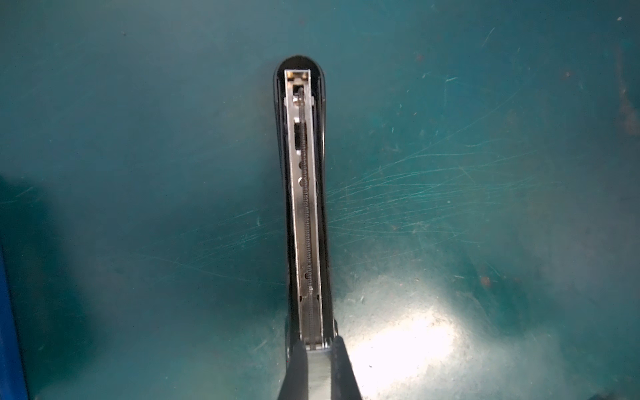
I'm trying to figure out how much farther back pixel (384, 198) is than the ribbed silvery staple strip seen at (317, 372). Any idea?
Approx. 1.1 inches
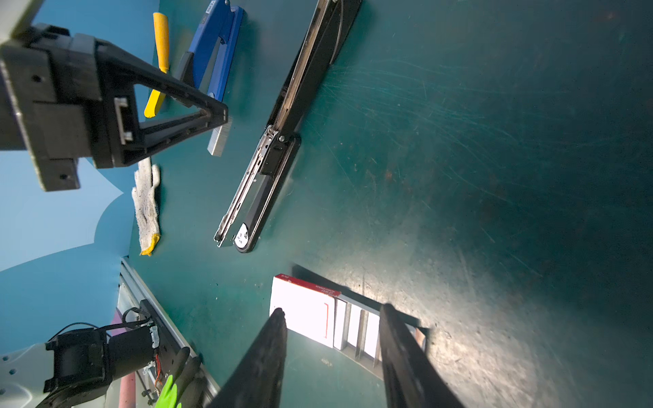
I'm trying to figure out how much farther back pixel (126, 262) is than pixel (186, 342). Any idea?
Approx. 8.9 inches
